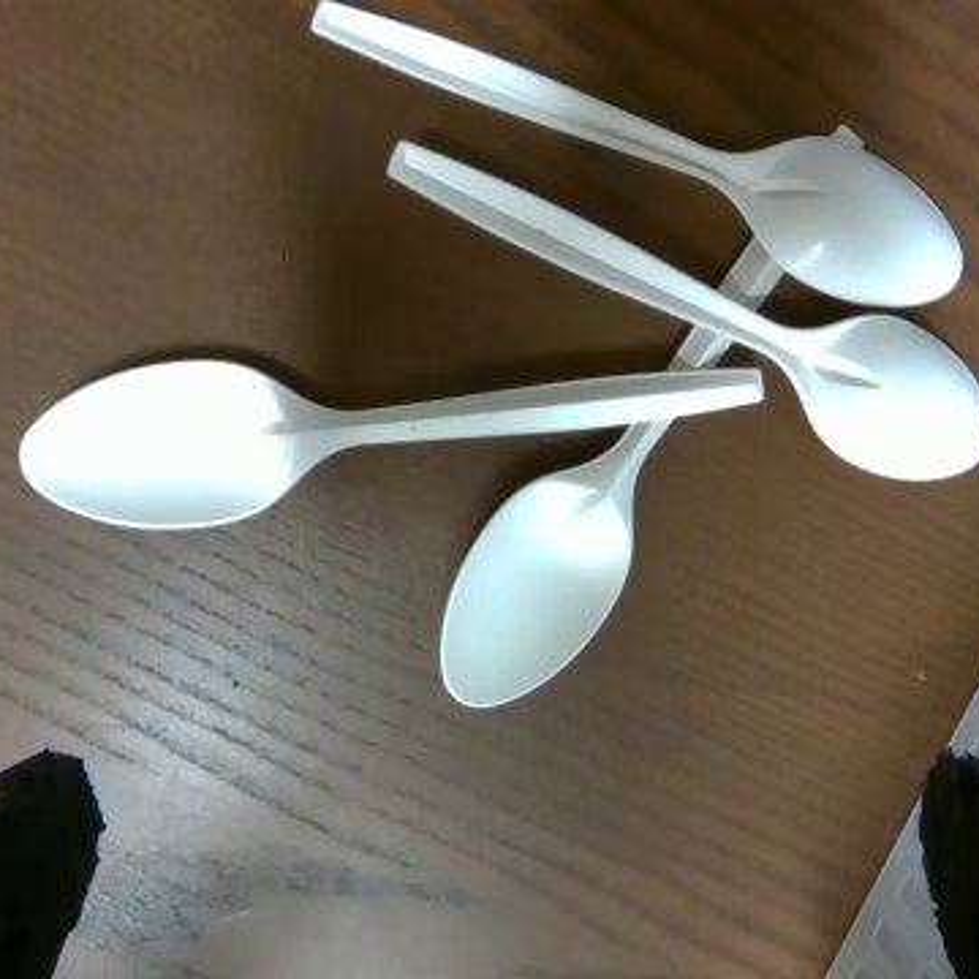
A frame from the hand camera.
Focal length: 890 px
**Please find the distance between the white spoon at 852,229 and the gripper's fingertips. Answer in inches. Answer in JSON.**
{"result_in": 6.9}

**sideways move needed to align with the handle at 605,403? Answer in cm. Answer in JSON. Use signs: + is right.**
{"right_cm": 2.6}

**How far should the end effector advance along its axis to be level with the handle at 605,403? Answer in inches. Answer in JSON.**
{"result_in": 4.9}

